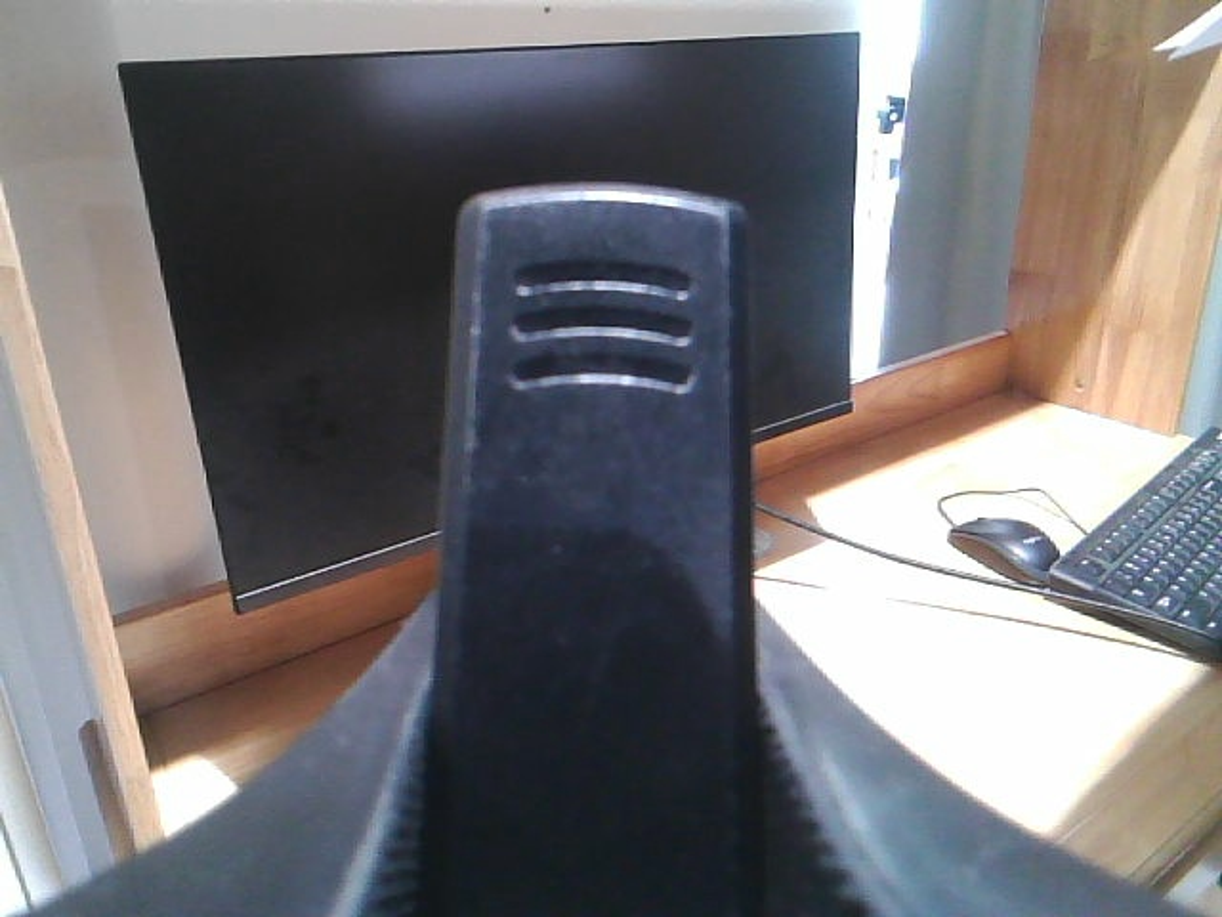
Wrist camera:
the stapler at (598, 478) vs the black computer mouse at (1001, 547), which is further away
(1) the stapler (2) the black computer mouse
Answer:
(2) the black computer mouse
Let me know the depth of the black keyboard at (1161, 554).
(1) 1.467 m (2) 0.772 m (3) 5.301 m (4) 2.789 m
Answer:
(2) 0.772 m
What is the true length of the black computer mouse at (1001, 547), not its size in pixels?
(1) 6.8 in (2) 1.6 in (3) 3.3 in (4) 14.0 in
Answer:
(3) 3.3 in
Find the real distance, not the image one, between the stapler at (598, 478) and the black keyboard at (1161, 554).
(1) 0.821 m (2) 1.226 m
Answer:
(1) 0.821 m
